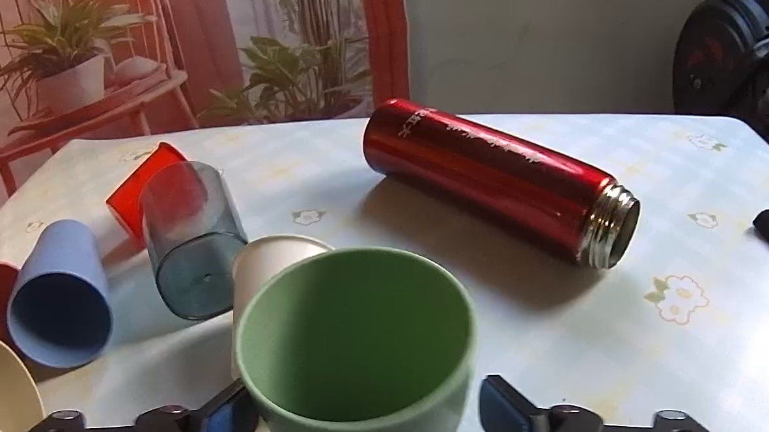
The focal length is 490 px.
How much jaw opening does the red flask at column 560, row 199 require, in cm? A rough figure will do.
5
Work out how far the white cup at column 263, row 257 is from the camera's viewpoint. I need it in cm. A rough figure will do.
24
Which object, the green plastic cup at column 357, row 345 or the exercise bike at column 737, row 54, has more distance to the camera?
exercise bike
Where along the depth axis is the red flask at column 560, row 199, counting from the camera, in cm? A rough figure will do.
26
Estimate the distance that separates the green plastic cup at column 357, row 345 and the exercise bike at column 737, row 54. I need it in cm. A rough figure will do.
113
